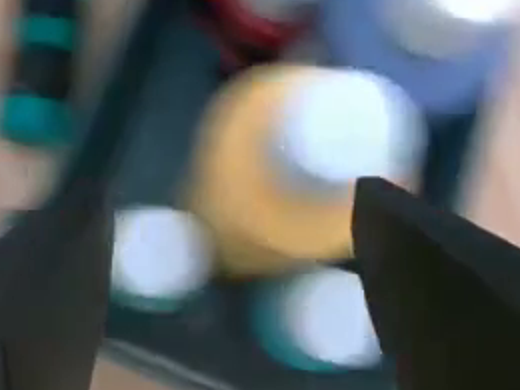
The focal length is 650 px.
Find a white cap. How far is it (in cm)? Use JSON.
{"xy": [159, 245], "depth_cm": 19.3}
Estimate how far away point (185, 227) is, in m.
0.20
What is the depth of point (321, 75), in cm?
14.3
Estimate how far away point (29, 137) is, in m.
0.27
